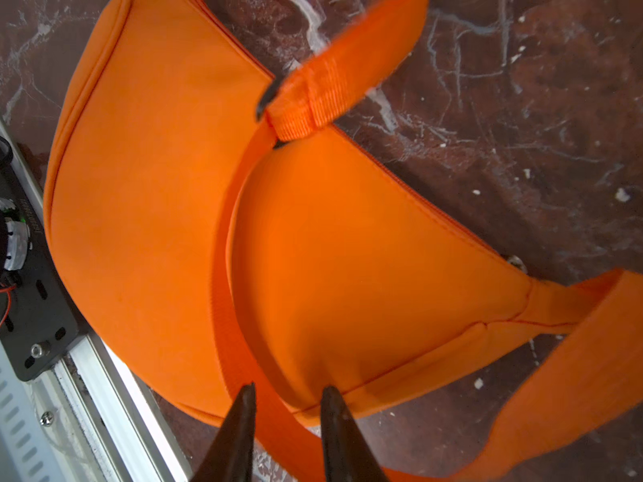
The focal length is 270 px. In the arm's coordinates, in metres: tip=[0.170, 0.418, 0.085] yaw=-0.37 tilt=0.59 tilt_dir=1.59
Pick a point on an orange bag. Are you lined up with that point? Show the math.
Orange bag: pixel (296, 285)
Spot straight below the gripper: (305, 362)
Error right in the picture ≈ -0.005 m
Error up in the picture ≈ 0.035 m
Picture right, in the arm's axes = (cos(yaw), sin(yaw)) = (cos(-0.37), sin(-0.37)) = (0.932, -0.362)
Picture up, in the arm's axes = (-sin(yaw), cos(yaw)) = (0.362, 0.932)
Move = error right × picture right + error up × picture up = -0.005 × (0.932, -0.362) + 0.035 × (0.362, 0.932) = (0.008, 0.034) m
Target = tip + move = (0.170, 0.418) + (0.008, 0.034) = (0.178, 0.452) m
Length of the move = √(0.008² + 0.034²) = 0.035 m
Lined up (within 0.02 m)? 0.035 ≥ 0.02, so no
